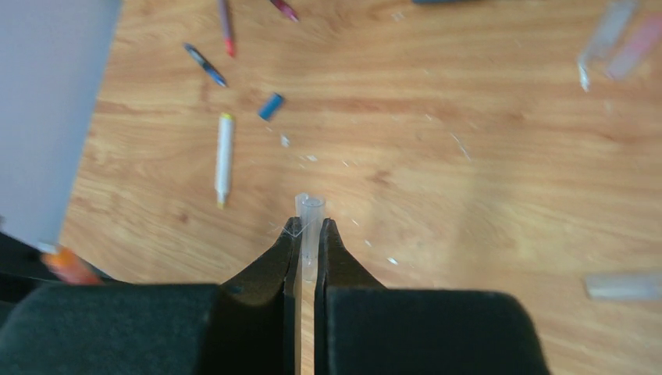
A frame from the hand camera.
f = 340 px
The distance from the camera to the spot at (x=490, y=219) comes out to 9.3 inches.
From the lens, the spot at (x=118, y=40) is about 24.0 inches away.
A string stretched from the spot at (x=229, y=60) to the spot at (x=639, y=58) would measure 15.5 inches.
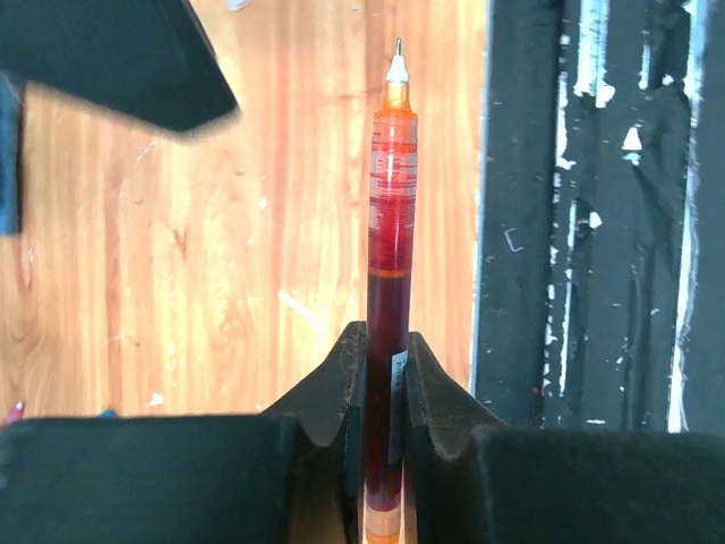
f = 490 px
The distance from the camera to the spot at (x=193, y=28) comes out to 3.1 inches.
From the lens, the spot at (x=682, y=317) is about 9.0 inches away.
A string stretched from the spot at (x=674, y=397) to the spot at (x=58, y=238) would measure 16.8 inches.
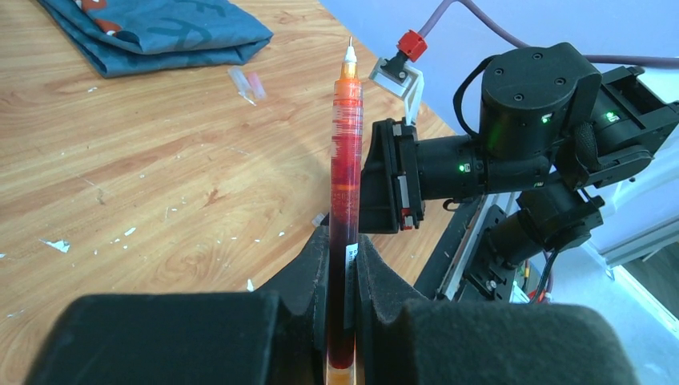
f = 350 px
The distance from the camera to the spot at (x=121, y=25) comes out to 13.1 inches.
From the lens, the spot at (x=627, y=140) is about 10.2 inches away.
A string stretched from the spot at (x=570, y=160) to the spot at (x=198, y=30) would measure 14.9 inches.
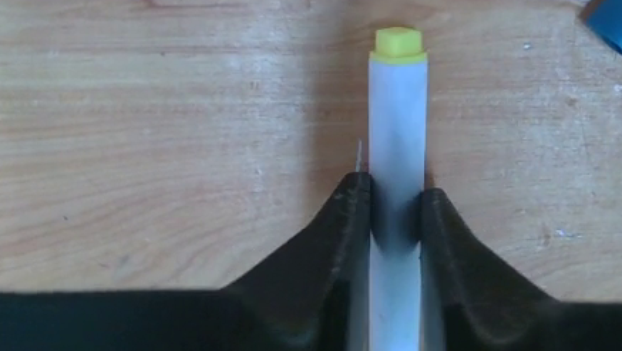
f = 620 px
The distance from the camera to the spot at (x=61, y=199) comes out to 6.4 inches.
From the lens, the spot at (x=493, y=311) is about 2.8 inches away.
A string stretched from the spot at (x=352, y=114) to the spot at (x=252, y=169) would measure 1.1 inches.
